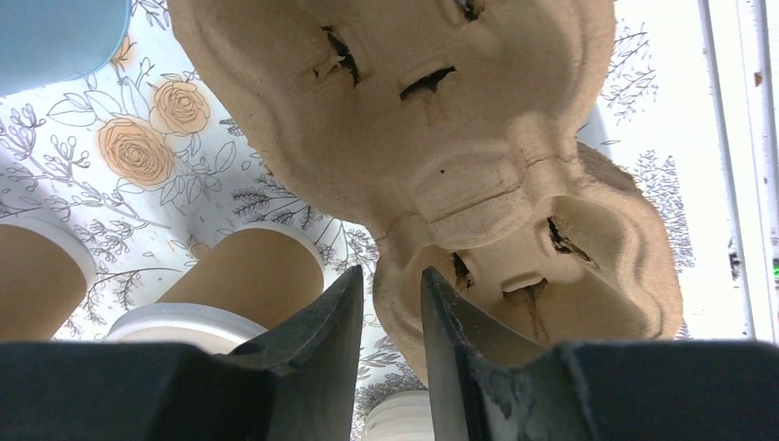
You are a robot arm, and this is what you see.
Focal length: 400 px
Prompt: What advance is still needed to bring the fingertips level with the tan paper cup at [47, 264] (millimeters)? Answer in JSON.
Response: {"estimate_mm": 43}

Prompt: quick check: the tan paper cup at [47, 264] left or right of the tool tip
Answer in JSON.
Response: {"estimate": "left"}

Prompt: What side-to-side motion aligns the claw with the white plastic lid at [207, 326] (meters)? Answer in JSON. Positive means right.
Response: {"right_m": -0.065}

